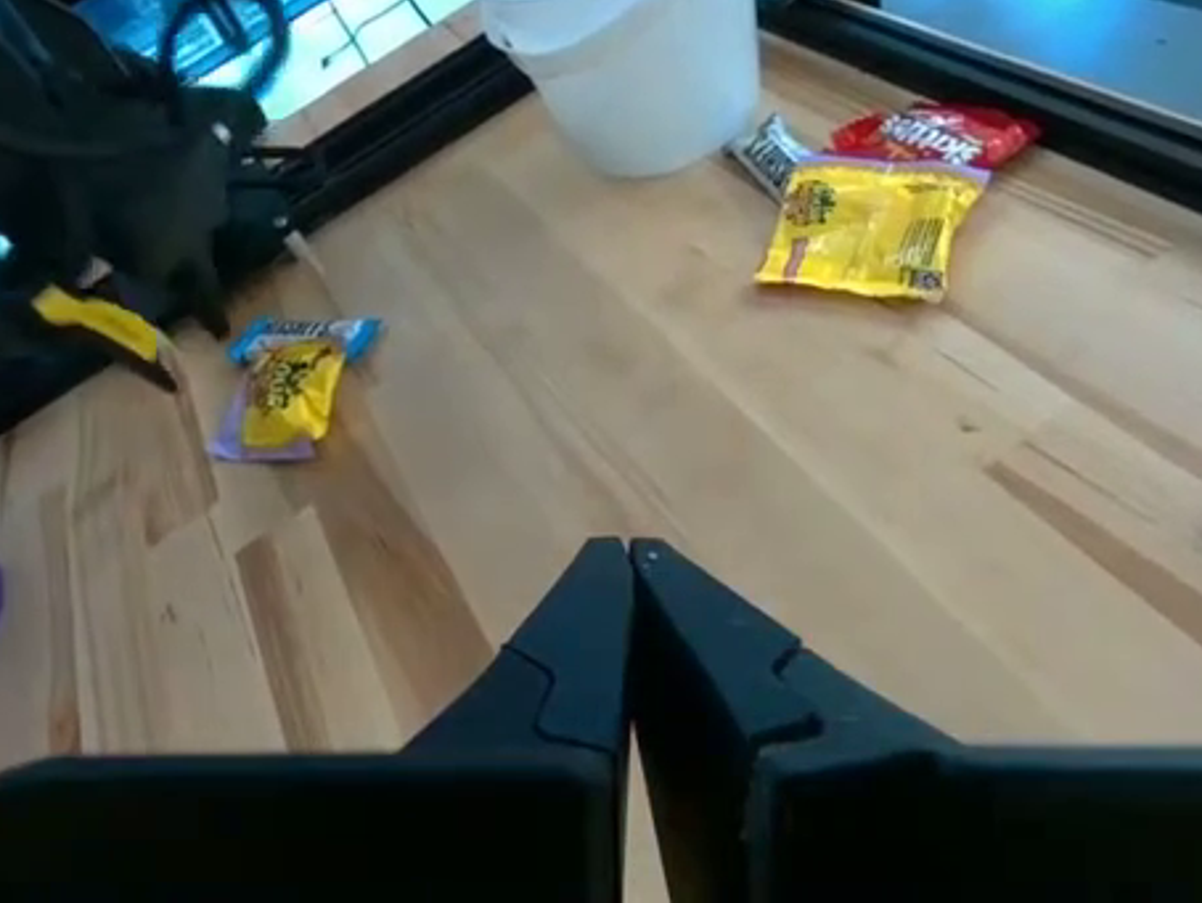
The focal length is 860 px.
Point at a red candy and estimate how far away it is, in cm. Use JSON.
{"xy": [975, 136], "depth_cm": 37.8}
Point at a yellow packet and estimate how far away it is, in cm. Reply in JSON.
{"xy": [869, 215], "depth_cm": 37.2}
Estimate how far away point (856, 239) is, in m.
0.372
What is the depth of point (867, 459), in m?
0.316
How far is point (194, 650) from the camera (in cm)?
37.7
